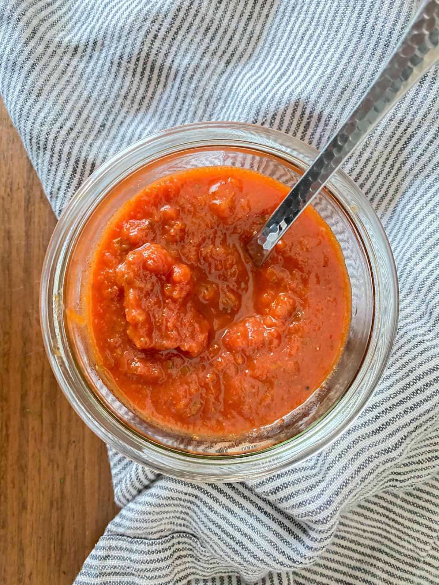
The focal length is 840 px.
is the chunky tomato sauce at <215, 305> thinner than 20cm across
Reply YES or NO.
YES
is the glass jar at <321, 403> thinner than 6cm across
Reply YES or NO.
NO
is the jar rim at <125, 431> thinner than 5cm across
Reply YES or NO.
NO
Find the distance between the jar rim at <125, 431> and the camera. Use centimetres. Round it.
26cm
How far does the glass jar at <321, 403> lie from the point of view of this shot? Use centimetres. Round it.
27cm
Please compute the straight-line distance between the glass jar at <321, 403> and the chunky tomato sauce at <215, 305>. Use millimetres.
49mm
